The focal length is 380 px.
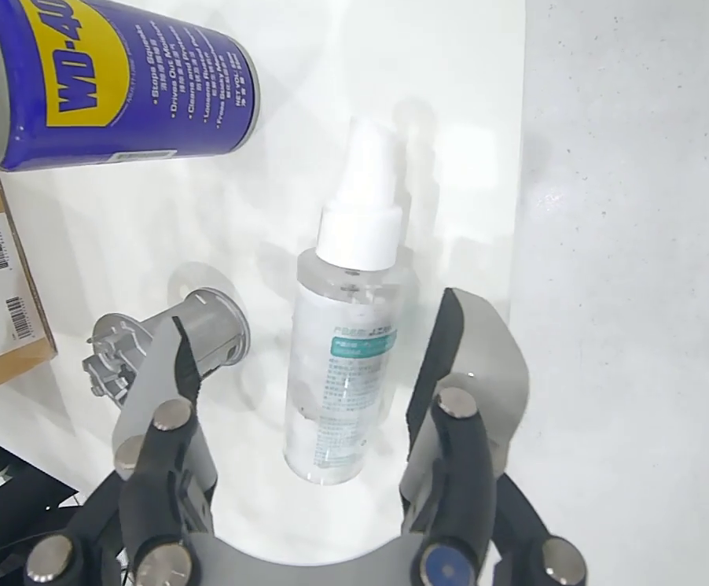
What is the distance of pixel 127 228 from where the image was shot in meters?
0.202

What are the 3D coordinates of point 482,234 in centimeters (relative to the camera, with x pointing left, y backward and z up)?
(-4.2, -13.1, 1.9)

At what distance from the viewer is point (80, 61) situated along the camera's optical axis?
0.081 meters

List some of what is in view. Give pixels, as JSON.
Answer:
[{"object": "bottle", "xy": [340, 370]}]

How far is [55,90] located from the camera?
0.257 ft

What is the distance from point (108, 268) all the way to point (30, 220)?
0.079 m

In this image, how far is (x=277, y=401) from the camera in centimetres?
20.6

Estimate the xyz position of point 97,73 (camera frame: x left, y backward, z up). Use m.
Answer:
(0.063, -0.086, 0.053)

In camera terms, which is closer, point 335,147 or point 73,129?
point 73,129

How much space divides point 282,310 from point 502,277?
0.322ft

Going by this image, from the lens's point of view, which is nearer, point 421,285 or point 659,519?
point 421,285

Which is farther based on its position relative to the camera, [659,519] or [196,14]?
[659,519]

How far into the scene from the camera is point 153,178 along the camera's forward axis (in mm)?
181

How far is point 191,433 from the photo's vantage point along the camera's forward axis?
3.21 inches

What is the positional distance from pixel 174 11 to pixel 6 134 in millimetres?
103

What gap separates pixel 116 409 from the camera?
0.286 metres

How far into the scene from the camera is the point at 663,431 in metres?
0.659
